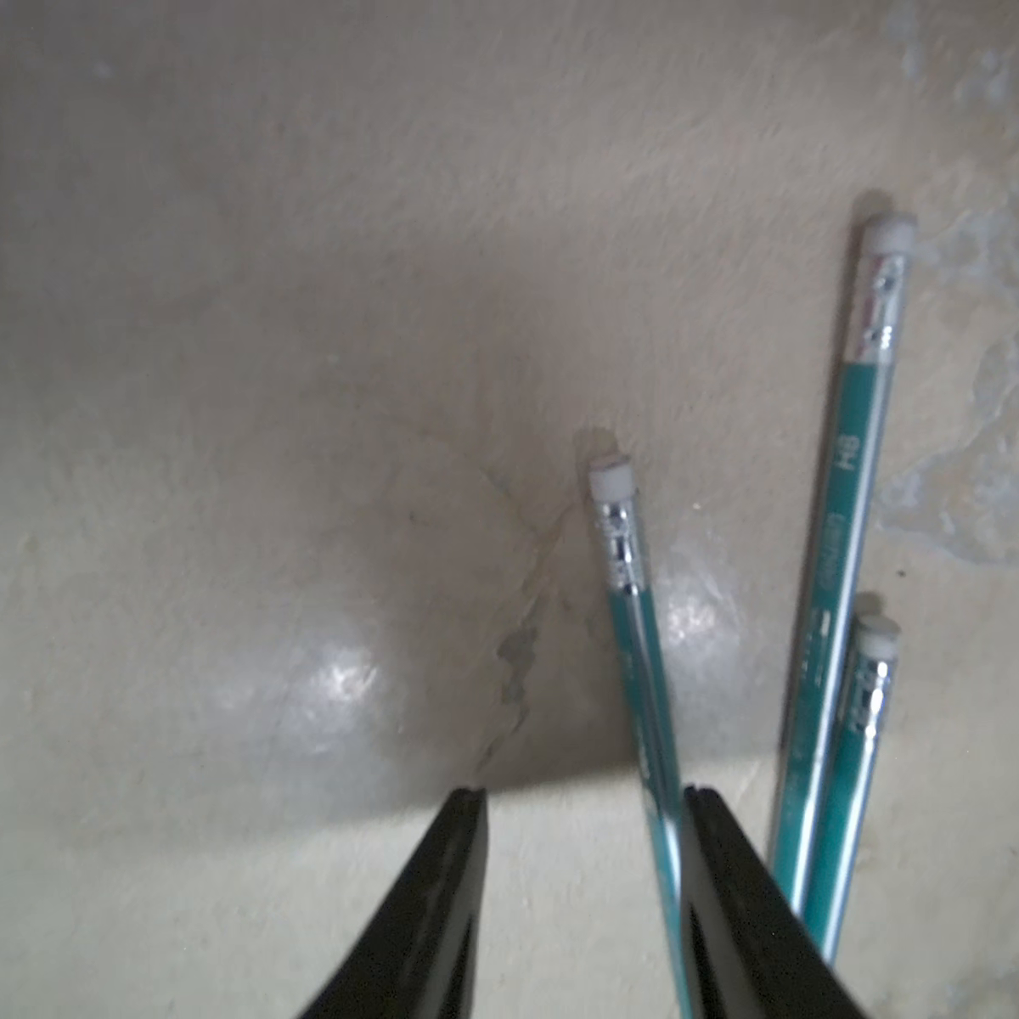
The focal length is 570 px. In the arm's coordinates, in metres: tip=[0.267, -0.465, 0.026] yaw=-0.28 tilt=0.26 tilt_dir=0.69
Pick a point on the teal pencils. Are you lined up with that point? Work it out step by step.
Teal pencils: at (855, 493)
Spot straight below the gripper: (591, 799)
Offset right in the image ≈ 0.040 m
Offset up in the image ≈ 0.051 m
Image right, in the arm's axes = (cos(yaw), sin(yaw)) = (cos(-0.28), sin(-0.28)) = (0.961, -0.276)
Image up, in the arm's axes = (-sin(yaw), cos(yaw)) = (0.276, 0.961)
Move = offset right · image right + offset up · image up = 0.040 · (0.961, -0.276) + 0.051 · (0.276, 0.961) = (0.053, 0.038) m
Target = tip + move = (0.267, -0.465) + (0.053, 0.038) = (0.320, -0.427) m
Length of the move = √(0.053² + 0.038²) = 0.065 m
Lined up (within 0.02 m)? 0.065 ≥ 0.02, so no
